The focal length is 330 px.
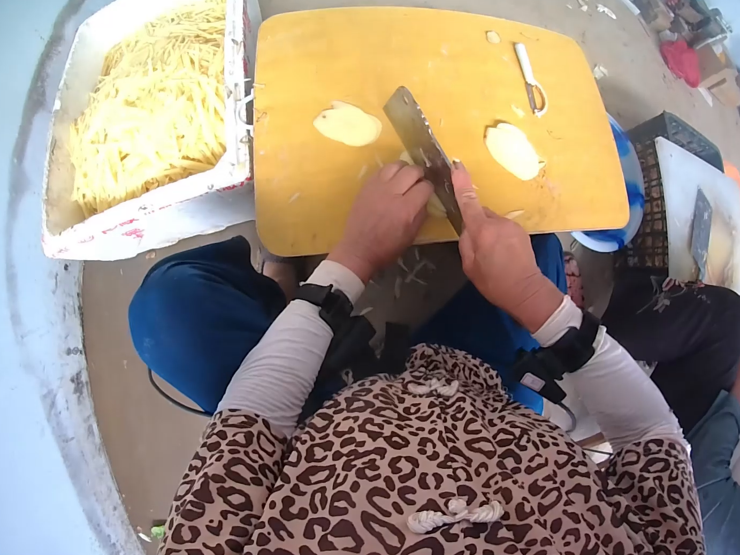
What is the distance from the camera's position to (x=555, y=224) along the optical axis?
424mm

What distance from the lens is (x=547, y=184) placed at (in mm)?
421

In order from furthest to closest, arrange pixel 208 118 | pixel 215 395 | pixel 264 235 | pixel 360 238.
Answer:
1. pixel 208 118
2. pixel 264 235
3. pixel 360 238
4. pixel 215 395

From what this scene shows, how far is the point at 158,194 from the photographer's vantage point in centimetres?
38.0

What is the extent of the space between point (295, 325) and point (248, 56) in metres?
0.435

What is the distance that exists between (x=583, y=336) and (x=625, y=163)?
67.5 centimetres

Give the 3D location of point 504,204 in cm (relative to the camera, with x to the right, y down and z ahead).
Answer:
(18.3, -10.0, 41.7)

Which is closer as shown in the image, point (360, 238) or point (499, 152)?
point (360, 238)

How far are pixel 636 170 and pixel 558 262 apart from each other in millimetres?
475

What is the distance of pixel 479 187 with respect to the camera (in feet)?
1.356

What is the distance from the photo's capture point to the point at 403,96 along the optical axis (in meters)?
0.307

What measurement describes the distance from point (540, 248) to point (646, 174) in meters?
0.507

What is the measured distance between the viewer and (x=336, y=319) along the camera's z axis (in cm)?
32.3

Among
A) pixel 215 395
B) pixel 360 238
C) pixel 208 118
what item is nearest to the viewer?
pixel 215 395

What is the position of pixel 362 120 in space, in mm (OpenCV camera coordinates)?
(-11, -203, 393)

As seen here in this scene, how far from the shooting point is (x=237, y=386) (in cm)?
25.2

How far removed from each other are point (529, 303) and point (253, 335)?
0.850 ft

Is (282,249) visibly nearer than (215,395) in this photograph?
No

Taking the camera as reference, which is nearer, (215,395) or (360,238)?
(215,395)

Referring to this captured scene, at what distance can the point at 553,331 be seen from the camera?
26.6 cm

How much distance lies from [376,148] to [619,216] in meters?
0.423

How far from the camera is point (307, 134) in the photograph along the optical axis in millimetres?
391

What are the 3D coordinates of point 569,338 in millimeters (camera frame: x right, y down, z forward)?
(183, 56, 260)
